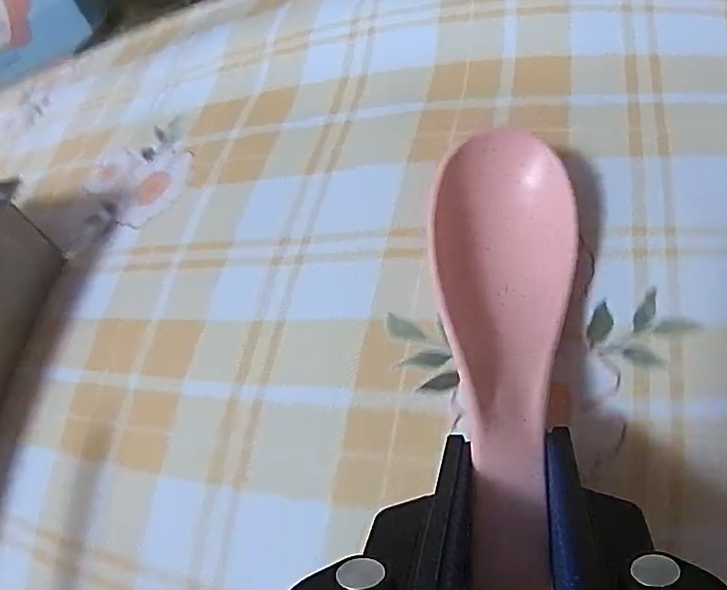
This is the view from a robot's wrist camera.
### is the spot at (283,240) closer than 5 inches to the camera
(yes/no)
no

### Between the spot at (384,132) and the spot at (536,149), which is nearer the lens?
spot at (536,149)

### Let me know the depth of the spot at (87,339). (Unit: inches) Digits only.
8

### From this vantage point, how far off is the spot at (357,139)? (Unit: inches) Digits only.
8

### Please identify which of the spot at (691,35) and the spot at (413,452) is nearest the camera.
spot at (413,452)

